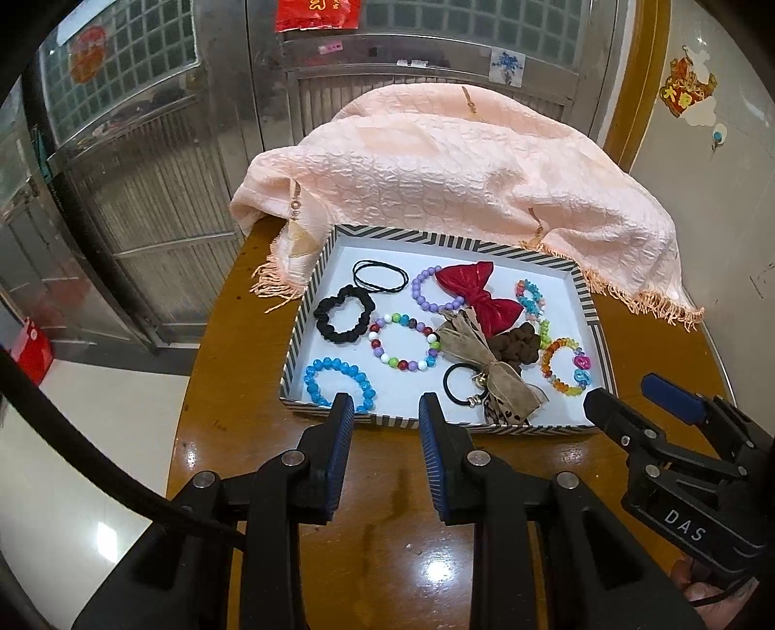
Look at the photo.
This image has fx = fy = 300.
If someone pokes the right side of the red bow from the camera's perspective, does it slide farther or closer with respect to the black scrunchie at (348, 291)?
closer
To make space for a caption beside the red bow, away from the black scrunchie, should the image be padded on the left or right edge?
right
